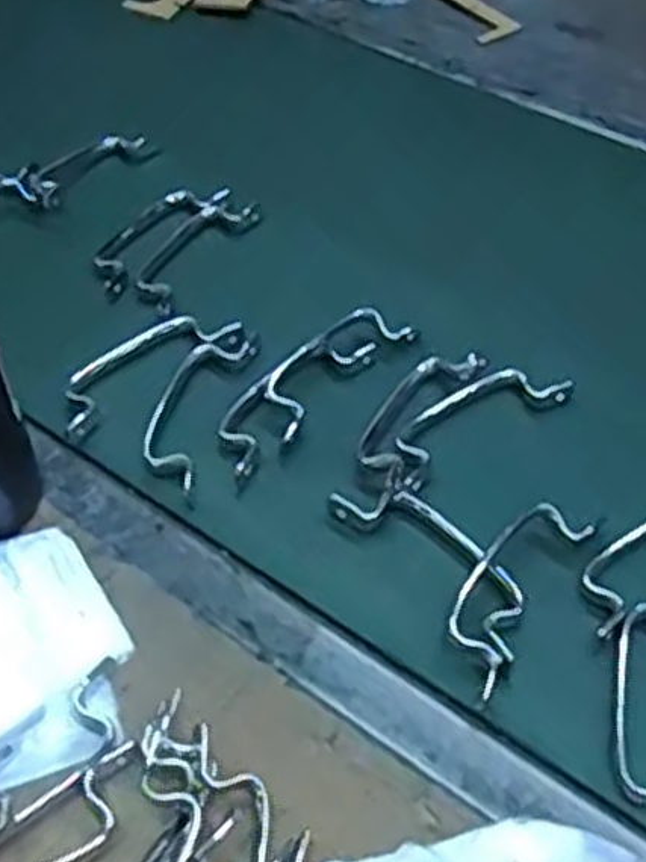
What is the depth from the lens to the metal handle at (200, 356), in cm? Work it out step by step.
Edge pixels: (230, 323), (161, 478)
Real size parallel to the image plane: about 10.1 cm
Size in the image = sqrt((230 - 161)^2 + (478 - 323)^2) = 170 px
Focal length: about 1070 px
Depth = focal length * real size / size in the image = 1070 * 10.1 / 170 = 63.6 cm
